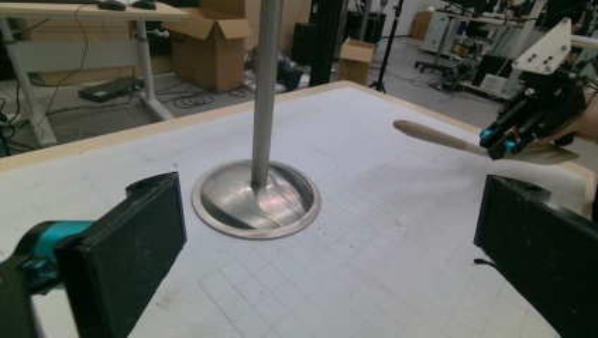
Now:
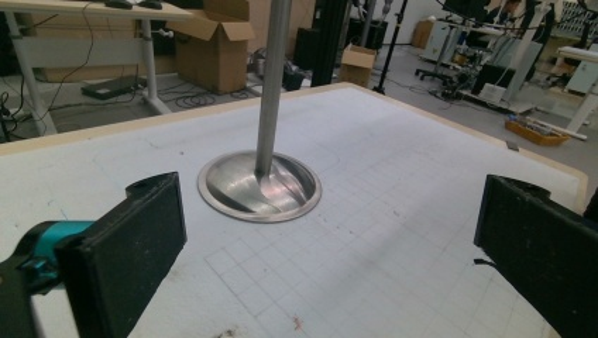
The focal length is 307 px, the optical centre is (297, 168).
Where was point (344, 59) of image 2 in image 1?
[343, 54]
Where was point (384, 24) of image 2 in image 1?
[382, 16]
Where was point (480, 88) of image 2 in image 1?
[481, 78]
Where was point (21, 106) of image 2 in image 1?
[18, 112]
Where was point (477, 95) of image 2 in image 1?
[478, 86]
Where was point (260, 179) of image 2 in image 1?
[256, 191]
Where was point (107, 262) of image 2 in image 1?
on the gripper
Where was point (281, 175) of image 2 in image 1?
[279, 185]
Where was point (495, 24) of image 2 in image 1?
[495, 13]
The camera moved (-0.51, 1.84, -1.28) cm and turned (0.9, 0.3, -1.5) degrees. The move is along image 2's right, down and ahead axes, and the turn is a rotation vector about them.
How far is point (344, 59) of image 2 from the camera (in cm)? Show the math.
Same point in image 1: (343, 54)
Lens distortion: small
Corrected for the turn = (343, 54) rotated by (-0.9, -0.3, 1.5) degrees = (344, 61)
Disparity in y = 61 - 59 = 2 px, too small to triangulate
Depth by eye ≈ 286.8 cm
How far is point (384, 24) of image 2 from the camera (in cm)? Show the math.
Same point in image 1: (382, 16)
Lens distortion: small
Corrected for the turn = (382, 16) rotated by (-0.9, -0.3, 1.5) degrees = (383, 24)
Disparity in x = 383 - 384 = -1 px, too small to triangulate
Depth by eye ≈ 350.3 cm
